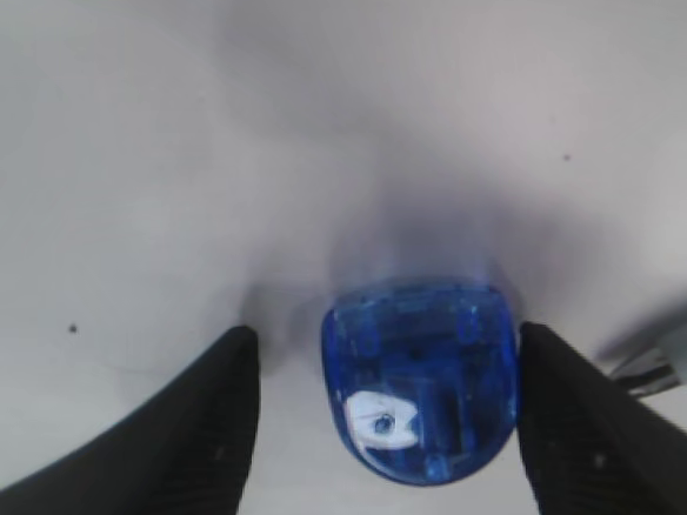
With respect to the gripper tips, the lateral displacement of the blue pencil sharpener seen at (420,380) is 0.6 cm to the right.
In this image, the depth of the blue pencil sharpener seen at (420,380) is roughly 10.6 cm.
